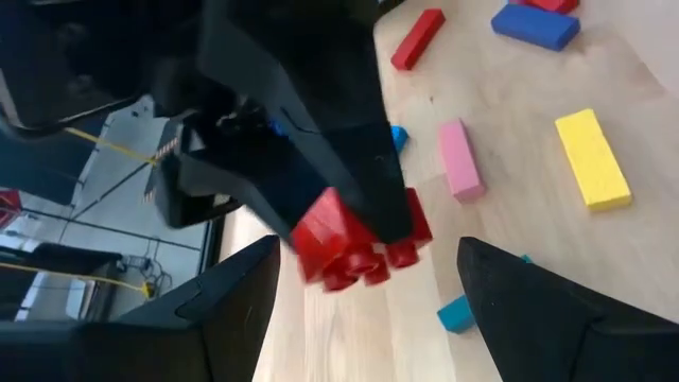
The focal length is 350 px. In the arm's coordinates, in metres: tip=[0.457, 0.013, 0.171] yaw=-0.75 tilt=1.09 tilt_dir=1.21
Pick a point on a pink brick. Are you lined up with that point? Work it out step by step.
Pink brick: pixel (468, 189)
Spot straight below the gripper: (374, 254)
Gap right in the image ≈ 0.000 m
Gap up in the image ≈ 0.115 m
Image right, in the arm's axes = (cos(yaw), sin(yaw)) = (cos(-0.75), sin(-0.75)) = (0.732, -0.682)
Image up, in the arm's axes = (-sin(yaw), cos(yaw)) = (0.682, 0.732)
Move = gap right × image right + gap up × image up = 0.000 × (0.732, -0.682) + 0.115 × (0.682, 0.732) = (0.078, 0.084) m
Goal = tip + move = (0.457, 0.013) + (0.078, 0.084) = (0.535, 0.097) m
Length of the move = √(0.078² + 0.084²) = 0.115 m
Lined up (within 0.02 m)? 0.115 ≥ 0.02, so no
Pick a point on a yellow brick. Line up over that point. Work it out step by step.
Yellow brick: pixel (599, 176)
Spot straight below the gripper: (374, 254)
Gap right in the image ≈ 0.082 m
Gap up in the image ≈ 0.090 m
Image right, in the arm's axes = (cos(yaw), sin(yaw)) = (cos(-0.75), sin(-0.75)) = (0.732, -0.682)
Image up, in the arm's axes = (-sin(yaw), cos(yaw)) = (0.682, 0.732)
Move = gap right × image right + gap up × image up = 0.082 × (0.732, -0.682) + 0.090 × (0.682, 0.732) = (0.121, 0.010) m
Goal = tip + move = (0.457, 0.013) + (0.121, 0.010) = (0.578, 0.023) m
Length of the move = √(0.121² + 0.010²) = 0.121 m
Lined up already (within 0.02 m)? 0.121 ≥ 0.02, so no
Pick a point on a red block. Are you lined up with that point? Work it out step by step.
Red block: pixel (432, 19)
Spot straight below the gripper: (374, 254)
Gap right in the image ≈ 0.013 m
Gap up in the image ≈ 0.338 m
Image right, in the arm's axes = (cos(yaw), sin(yaw)) = (cos(-0.75), sin(-0.75)) = (0.732, -0.682)
Image up, in the arm's axes = (-sin(yaw), cos(yaw)) = (0.682, 0.732)
Move = gap right × image right + gap up × image up = 0.013 × (0.732, -0.682) + 0.338 × (0.682, 0.732) = (0.240, 0.239) m
Goal = tip + move = (0.457, 0.013) + (0.240, 0.239) = (0.697, 0.252) m
Length of the move = √(0.240² + 0.239²) = 0.339 m
Lined up (within 0.02 m)? 0.339 ≥ 0.02, so no
